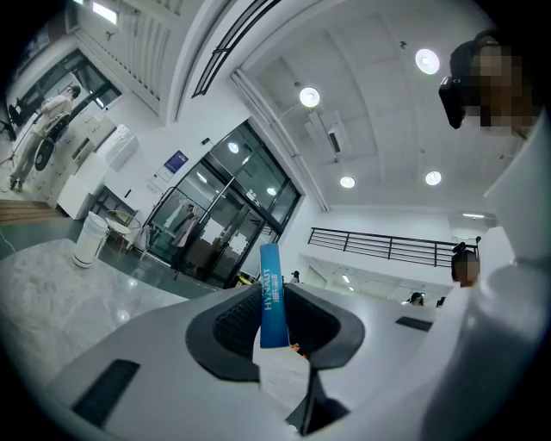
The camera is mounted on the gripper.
Is the camera more than 5 m away from the point at (214, 143)?
[A] Yes
[B] No

[B]

Between the point at (176, 256) and the point at (281, 156), which is nearer the lens?
[A] the point at (281, 156)
[B] the point at (176, 256)

[B]

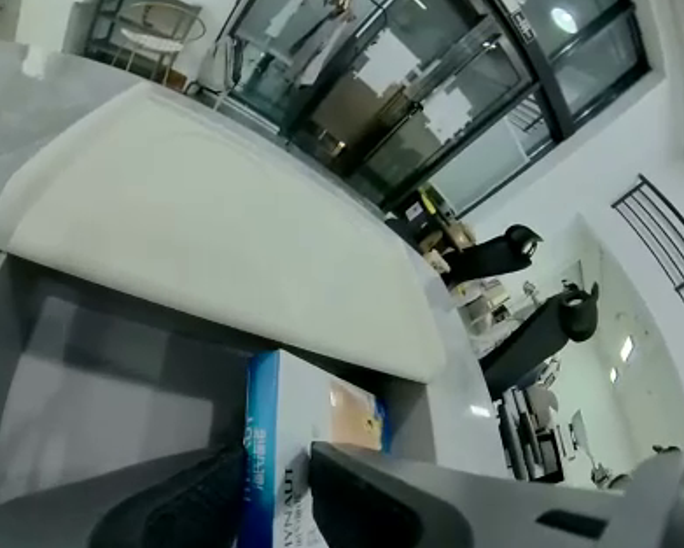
Is the camera more than 5 m away from the point at (233, 107)?
[A] Yes
[B] No

[B]

Between the point at (445, 233) and the point at (97, 391), which is nearer the lens?
[A] the point at (445, 233)
[B] the point at (97, 391)

[B]

